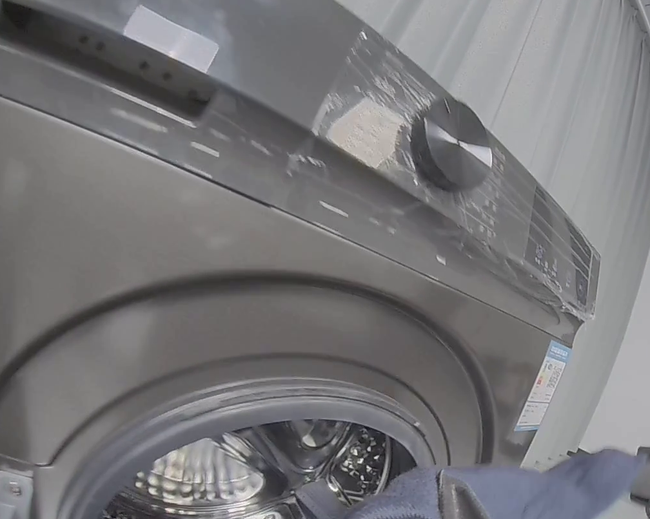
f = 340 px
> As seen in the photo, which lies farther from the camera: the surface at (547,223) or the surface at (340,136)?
surface at (547,223)
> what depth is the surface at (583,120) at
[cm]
115.2
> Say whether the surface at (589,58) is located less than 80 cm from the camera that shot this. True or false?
false
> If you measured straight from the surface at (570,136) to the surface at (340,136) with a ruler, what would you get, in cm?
145.4
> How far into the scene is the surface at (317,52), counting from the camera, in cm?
16.2
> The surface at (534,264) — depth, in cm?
24.2
